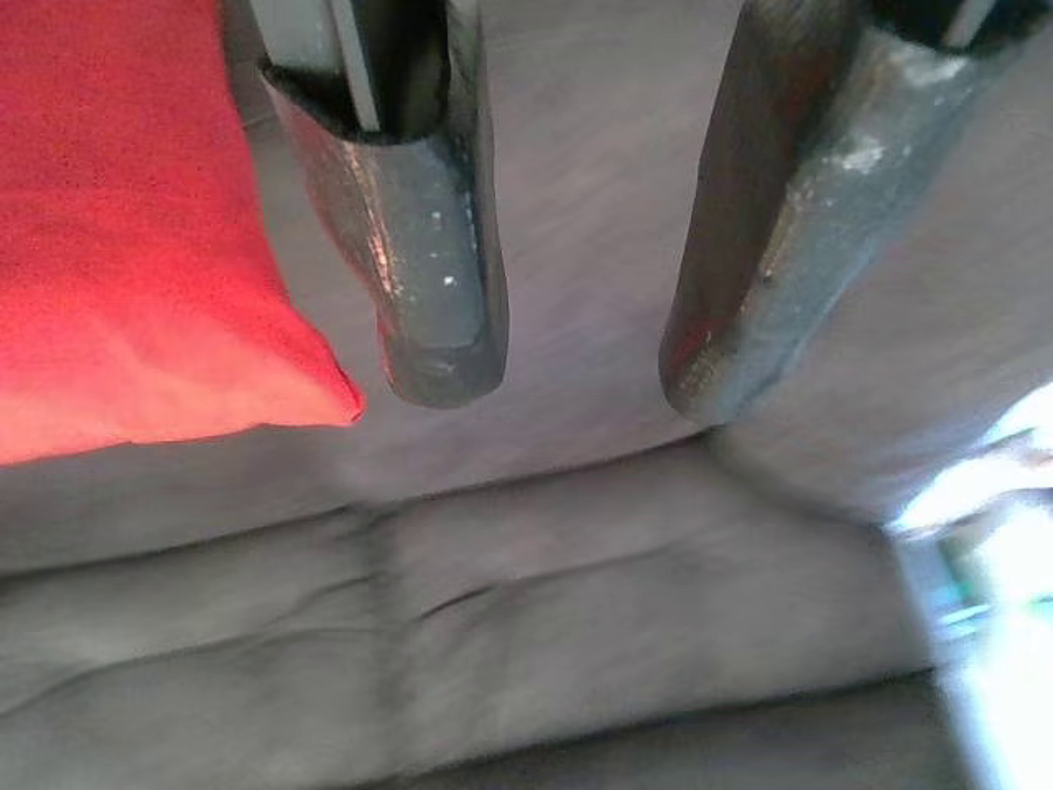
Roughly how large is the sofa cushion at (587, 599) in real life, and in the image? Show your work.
Physical size ≈ 61.6 cm
Endpoints: (403, 635), (884, 541)
Size in the image = √((884 − 403)² + (635 − 541)²) = 490 px
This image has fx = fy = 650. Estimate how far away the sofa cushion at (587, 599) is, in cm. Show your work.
Depth = focal length × physical size / size in the image = 650 × 61.6 / 490 = 81.7 cm
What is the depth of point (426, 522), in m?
0.82
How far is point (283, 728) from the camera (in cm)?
76.9
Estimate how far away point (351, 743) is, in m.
0.78
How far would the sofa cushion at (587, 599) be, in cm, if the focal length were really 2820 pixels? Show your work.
Depth = focal length × physical size / size in the image = 2820 × 61.6 / 490 = 354.5 cm
